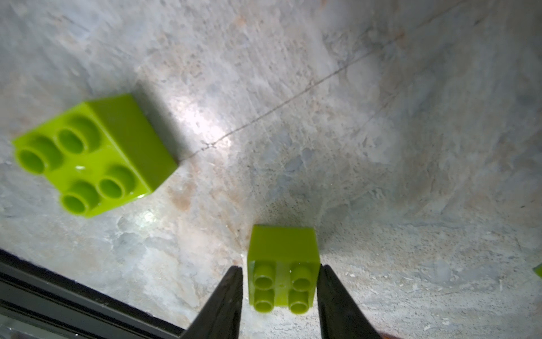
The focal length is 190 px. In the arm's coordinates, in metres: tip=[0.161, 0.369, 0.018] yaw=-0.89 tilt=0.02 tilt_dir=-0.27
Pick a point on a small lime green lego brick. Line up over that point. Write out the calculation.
Small lime green lego brick: at (282, 246)
Going straight down, the gripper lands at: (277, 276)
Gap right in the picture: about 0.002 m
Gap up in the picture: about 0.019 m
Picture right, in the arm's axes = (cos(yaw), sin(yaw)) = (cos(-0.89), sin(-0.89)) = (0.629, -0.777)
Picture up, in the arm's axes = (-sin(yaw), cos(yaw)) = (0.777, 0.629)
Move = gap right * picture right + gap up * picture up = 0.002 * (0.629, -0.777) + 0.019 * (0.777, 0.629) = (0.016, 0.010) m
New position = tip + move = (0.161, 0.369) + (0.016, 0.010) = (0.177, 0.379) m
Length of the move = sqrt(0.016^2 + 0.010^2) = 0.019 m
Lined up to begin with (within 0.02 m)? 0.019 < 0.02, so yes
